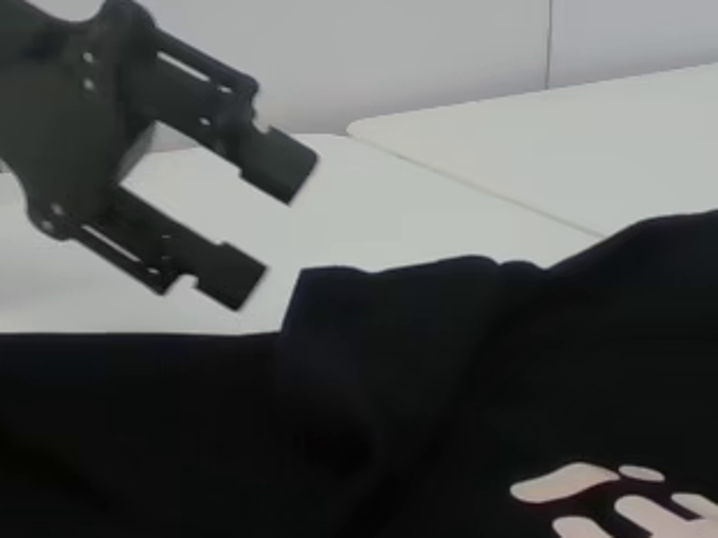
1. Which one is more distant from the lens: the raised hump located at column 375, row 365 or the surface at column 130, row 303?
The surface at column 130, row 303
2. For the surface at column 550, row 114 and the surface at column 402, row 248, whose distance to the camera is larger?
The surface at column 550, row 114
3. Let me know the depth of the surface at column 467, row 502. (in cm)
Roughly 41.3 cm
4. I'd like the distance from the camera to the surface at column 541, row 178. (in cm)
Roughly 76.3 cm
